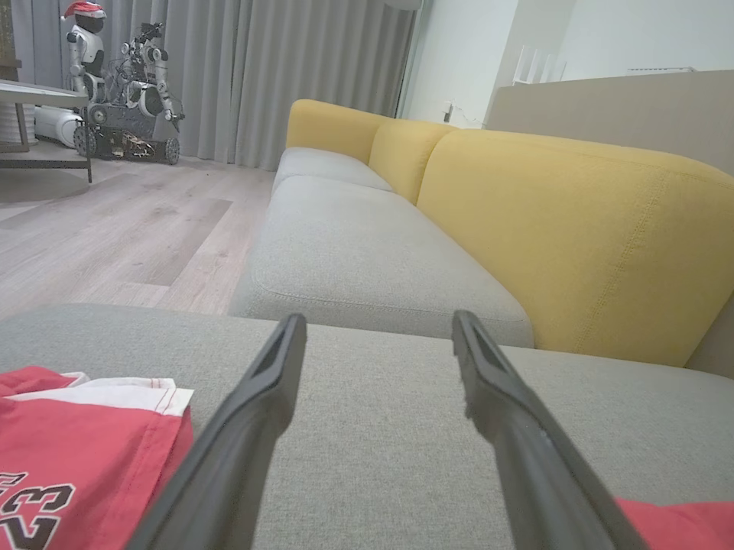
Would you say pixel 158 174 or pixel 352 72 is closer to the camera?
pixel 158 174

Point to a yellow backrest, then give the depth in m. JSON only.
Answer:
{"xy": [575, 229], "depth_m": 0.707}

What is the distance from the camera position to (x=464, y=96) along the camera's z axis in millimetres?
2076

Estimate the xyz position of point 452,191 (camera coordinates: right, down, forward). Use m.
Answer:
(0.296, -0.289, 1.300)

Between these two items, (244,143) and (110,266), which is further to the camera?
(244,143)

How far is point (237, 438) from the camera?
6.8 centimetres

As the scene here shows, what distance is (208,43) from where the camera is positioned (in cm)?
315.5

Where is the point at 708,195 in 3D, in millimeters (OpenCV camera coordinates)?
(564, -133, 590)

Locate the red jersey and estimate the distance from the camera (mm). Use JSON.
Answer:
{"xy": [16, 473], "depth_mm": 189}

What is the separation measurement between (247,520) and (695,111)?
3.837 feet

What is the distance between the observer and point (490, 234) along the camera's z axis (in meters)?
1.004

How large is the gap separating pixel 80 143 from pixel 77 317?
2934 mm

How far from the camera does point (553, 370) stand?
1.484 feet

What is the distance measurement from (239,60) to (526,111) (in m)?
2.710

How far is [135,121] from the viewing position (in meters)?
2.808

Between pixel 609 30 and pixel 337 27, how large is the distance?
245.6 cm

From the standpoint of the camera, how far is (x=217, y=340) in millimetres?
389

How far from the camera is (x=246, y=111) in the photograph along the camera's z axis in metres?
3.391

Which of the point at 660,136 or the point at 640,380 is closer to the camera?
the point at 640,380
